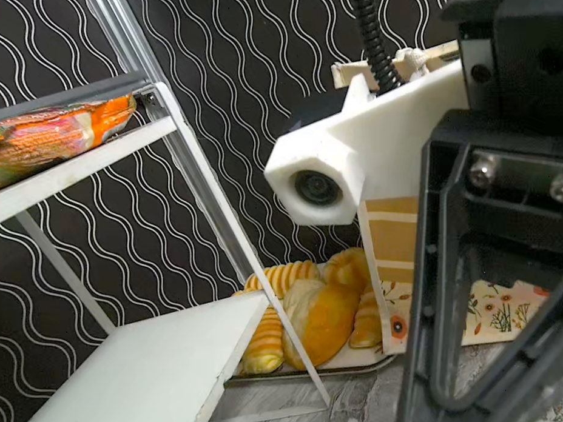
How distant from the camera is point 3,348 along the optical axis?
53.7 cm

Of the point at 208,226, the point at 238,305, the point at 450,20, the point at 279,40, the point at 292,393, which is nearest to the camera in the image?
the point at 450,20

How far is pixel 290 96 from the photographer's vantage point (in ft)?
2.208

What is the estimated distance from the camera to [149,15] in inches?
28.91

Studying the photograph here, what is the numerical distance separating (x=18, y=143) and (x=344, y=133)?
0.661 feet

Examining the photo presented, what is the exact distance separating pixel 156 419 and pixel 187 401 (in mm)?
23

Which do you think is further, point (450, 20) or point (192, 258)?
point (192, 258)

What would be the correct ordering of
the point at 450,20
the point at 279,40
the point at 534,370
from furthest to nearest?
the point at 279,40 > the point at 450,20 > the point at 534,370

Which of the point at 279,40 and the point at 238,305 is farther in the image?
the point at 279,40

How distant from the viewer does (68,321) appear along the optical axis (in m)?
0.597

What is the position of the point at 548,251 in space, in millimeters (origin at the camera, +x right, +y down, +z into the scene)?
(73, 10, 98)

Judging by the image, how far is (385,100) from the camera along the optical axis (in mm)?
140

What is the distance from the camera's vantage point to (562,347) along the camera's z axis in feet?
0.235

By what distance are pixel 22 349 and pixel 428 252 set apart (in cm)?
57.6

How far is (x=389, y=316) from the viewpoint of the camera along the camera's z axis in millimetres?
466

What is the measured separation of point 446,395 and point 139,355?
38.8cm

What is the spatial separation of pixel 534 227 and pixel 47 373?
610 mm

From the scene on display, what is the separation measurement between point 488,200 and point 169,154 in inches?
29.10

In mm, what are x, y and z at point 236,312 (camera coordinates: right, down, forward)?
(-39, 92, 407)

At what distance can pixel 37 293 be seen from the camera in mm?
579

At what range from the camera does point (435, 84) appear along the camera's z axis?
129 mm

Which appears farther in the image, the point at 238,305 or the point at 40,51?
the point at 40,51

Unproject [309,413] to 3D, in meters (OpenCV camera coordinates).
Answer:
(0.034, 0.224, 0.474)
